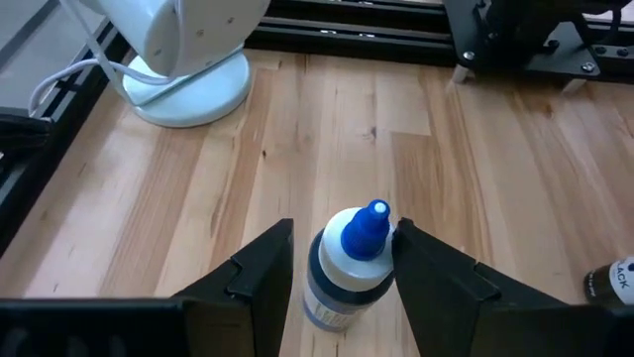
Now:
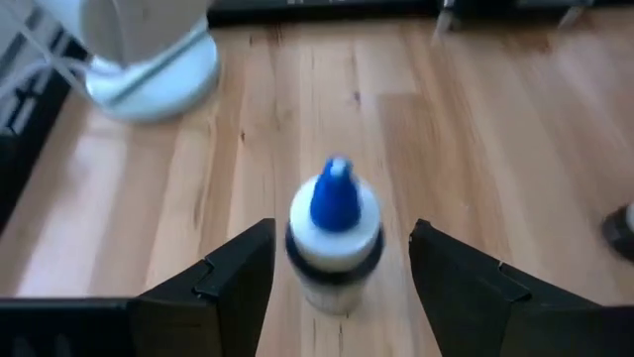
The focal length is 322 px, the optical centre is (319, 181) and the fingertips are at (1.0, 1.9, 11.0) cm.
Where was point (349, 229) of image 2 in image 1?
[371, 258]
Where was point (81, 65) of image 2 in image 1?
[123, 66]
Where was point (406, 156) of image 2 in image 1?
[413, 192]
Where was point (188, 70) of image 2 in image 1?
[220, 84]
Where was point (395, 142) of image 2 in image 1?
[404, 177]
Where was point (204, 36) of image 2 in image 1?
[238, 54]
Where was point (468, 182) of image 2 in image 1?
[466, 224]
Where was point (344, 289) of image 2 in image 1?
[350, 307]
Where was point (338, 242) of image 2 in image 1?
[360, 268]
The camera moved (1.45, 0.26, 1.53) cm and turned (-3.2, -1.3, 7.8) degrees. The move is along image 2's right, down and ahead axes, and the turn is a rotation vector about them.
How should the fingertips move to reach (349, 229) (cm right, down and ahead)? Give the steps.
Match in image 1: (371, 258)
Lens distortion: small
Without the rotation = (371, 258) rotated by (3.2, 1.3, -7.8) degrees = (387, 231)
Parallax in x = 387 - 349 = 38 px
Pixels from centre = 387 - 319 = 68 px
Depth = (focal length * move right - pixels from centre * move ahead) / parallax = (322 * 1.45 - 68 * 1.53) / 38 = (466.9 - 104.04) / 38 = 362.86 / 38 = 9.5 cm
Right of the camera = (x - centre x) * depth / focal length = (349 - 319) * 9.5 / 322 = 0.9 cm
Down from the camera = (y - centre y) * depth / focal length = (229 - 181) * 9.5 / 322 = 1.4 cm
Offset = (right, down, depth) - fingertips = (0.9, 1.4, 9.5) - (1.0, 1.9, 11.0) = (-0.1, -0.5, -1.5) cm
Between the fingers? yes
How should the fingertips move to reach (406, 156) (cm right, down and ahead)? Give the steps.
Match in image 1: (413, 192)
Lens distortion: small
Without the rotation = (413, 192) rotated by (3.2, 1.3, -7.8) degrees = (420, 161)
Parallax in x = 420 - 406 = 14 px
Pixels from centre = 420 - 319 = 101 px
Depth = (focal length * move right - pixels from centre * move ahead) / parallax = (322 * 1.45 - 101 * 1.53) / 14 = (466.9 - 154.53) / 14 = 312.37 / 14 = 22.3 cm
Right of the camera = (x - centre x) * depth / focal length = (406 - 319) * 22.3 / 322 = 6.0 cm
Down from the camera = (y - centre y) * depth / focal length = (156 - 181) * 22.3 / 322 = -1.7 cm
Offset = (right, down, depth) - fingertips = (6.0, -1.7, 22.3) - (1.0, 1.9, 11.0) = (5.0, -3.6, 11.3) cm
Between the fingers? no
